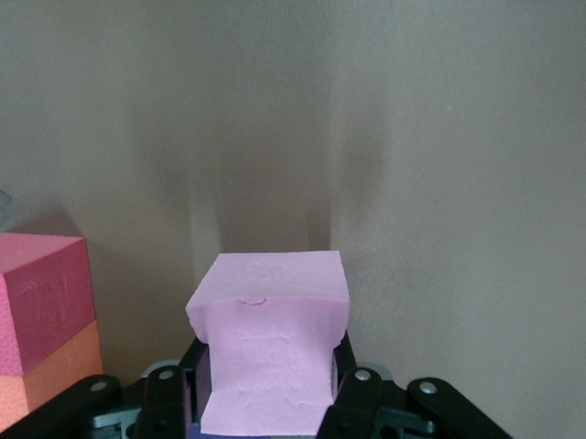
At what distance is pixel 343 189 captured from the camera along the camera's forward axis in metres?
0.207

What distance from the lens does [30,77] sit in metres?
0.209

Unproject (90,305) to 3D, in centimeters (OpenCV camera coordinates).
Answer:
(-14.1, 5.7, 24.1)

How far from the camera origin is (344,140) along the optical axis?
20.0 cm

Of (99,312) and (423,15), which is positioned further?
(99,312)

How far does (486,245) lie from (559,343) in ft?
0.266

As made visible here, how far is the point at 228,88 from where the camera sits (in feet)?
0.653

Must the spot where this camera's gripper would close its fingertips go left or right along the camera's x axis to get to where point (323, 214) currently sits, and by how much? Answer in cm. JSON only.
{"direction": "right", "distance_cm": 2.7}

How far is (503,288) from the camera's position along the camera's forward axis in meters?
0.213

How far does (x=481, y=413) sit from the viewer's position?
0.316ft

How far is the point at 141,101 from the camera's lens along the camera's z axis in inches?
8.11

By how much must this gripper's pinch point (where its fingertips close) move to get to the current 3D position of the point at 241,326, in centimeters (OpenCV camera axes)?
(-1.0, -2.4, -3.2)

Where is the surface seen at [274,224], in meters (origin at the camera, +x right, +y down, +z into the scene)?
(-0.013, 0.001, 0.217)

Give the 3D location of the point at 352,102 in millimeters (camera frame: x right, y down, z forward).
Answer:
(31, -66, 195)

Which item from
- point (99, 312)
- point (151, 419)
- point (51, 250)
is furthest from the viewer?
point (99, 312)

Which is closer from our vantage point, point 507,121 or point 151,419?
point 151,419

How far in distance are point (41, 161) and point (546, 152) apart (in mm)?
298

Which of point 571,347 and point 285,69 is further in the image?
point 571,347

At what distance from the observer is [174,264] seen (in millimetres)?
231

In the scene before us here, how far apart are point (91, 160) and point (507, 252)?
258mm

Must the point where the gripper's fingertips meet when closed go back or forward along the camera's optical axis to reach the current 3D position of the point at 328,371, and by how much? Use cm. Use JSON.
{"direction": "back", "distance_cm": 2.9}

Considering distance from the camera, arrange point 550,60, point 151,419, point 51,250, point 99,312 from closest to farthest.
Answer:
point 151,419, point 550,60, point 51,250, point 99,312

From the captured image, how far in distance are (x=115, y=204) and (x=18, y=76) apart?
92 mm

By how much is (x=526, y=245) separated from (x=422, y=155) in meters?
0.081

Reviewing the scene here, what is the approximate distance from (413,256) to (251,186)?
106 mm

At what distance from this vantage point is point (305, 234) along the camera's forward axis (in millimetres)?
216

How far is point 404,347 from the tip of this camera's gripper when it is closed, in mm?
104
